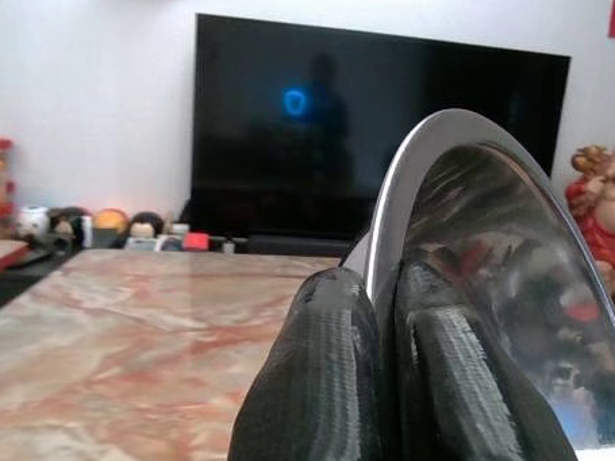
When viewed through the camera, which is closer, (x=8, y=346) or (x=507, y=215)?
(x=507, y=215)

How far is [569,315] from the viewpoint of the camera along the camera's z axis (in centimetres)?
19.8

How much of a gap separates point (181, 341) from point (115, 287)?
23.9cm

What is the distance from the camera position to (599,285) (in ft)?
0.640

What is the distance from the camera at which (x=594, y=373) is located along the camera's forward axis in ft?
0.639

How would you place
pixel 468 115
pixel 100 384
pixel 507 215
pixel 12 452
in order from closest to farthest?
pixel 468 115 → pixel 507 215 → pixel 12 452 → pixel 100 384

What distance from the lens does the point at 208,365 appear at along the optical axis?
0.532 m

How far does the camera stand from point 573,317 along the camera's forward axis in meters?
0.197

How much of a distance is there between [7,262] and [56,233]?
2.084 ft

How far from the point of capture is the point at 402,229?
0.099m

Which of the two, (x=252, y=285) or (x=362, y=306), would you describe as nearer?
(x=362, y=306)

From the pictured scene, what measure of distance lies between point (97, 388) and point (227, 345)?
14.4 centimetres

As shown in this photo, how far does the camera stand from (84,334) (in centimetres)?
59.2

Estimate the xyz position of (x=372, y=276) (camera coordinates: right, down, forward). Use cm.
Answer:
(1.1, 0.8, 8.9)

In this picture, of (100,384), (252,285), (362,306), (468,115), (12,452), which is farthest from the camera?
(252,285)

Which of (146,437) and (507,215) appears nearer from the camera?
(507,215)

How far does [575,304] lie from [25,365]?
492 mm

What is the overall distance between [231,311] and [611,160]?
132.1 cm

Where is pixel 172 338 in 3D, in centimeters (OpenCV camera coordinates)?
(-14.6, 11.8, 59.4)

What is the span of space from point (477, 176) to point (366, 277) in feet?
0.294

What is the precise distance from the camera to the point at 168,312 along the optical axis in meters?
0.672

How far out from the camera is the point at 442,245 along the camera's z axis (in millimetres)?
173

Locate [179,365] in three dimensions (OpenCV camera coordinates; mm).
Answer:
(-124, 132, 529)
